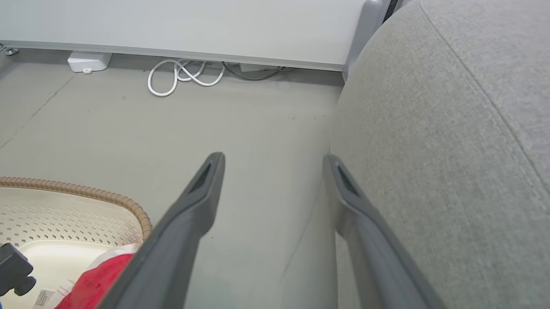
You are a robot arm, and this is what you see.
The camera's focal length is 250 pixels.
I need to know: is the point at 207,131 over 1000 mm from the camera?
No
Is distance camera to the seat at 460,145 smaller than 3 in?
No
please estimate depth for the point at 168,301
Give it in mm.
61 mm.
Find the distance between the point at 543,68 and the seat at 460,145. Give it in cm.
Around 7.5 cm, point to point.
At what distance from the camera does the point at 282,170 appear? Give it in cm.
51.2 cm.
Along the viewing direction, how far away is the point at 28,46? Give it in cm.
Close to 62.4 cm.
